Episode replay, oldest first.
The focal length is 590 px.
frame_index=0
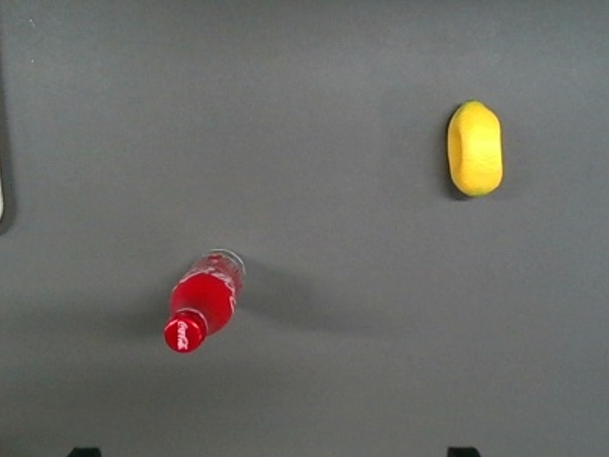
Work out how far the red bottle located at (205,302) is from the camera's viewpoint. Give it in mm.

448 mm

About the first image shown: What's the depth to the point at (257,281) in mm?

595 mm

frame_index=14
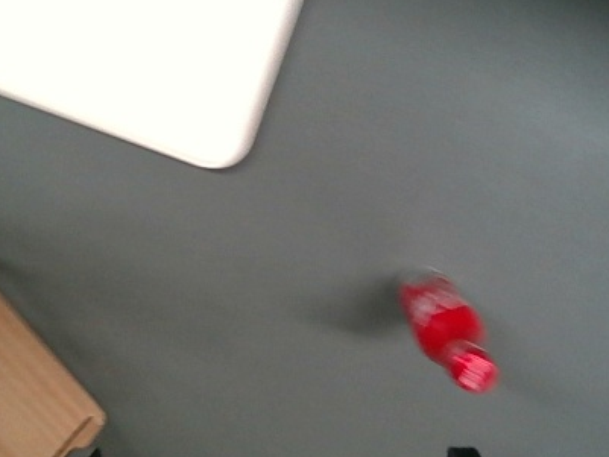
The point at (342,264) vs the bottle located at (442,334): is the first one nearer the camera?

no

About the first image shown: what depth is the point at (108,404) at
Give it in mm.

614 mm

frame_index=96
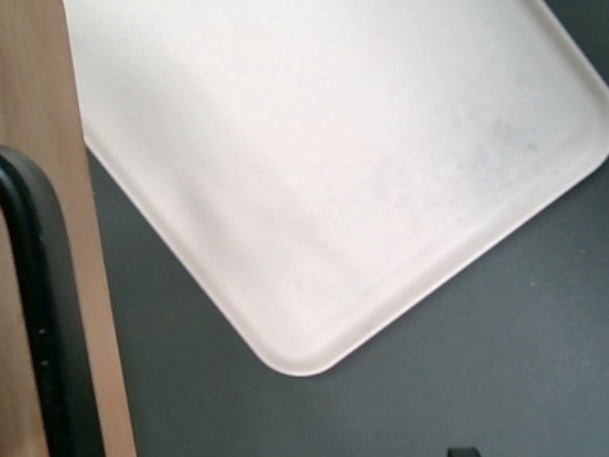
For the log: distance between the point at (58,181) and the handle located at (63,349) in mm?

107 mm

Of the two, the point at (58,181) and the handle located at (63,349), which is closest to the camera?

the handle located at (63,349)

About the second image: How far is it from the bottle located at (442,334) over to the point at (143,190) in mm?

308 mm

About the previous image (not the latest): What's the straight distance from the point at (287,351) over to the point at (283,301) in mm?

53 mm

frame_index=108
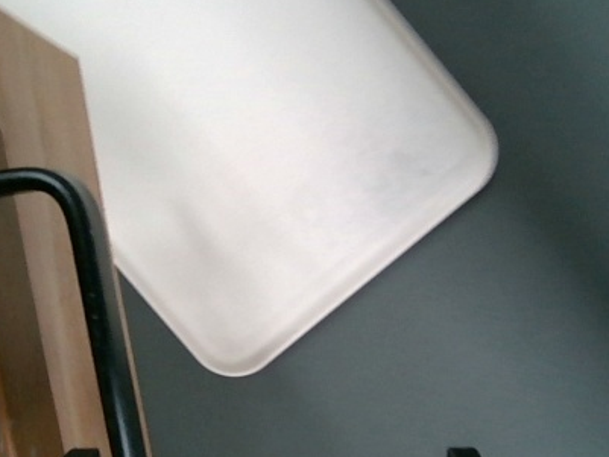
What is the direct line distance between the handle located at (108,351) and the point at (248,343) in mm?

278 mm

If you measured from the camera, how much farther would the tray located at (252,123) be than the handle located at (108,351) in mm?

263 mm

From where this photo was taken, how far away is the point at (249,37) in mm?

433 mm

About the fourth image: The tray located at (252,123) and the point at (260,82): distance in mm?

30 mm

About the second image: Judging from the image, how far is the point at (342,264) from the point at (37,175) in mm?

304 mm

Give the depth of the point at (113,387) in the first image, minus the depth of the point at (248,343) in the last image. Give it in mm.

165 mm

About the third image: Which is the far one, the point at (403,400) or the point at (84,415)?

the point at (403,400)

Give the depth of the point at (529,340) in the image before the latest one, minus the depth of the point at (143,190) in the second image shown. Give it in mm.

-181 mm

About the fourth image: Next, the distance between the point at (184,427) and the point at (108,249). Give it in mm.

311 mm

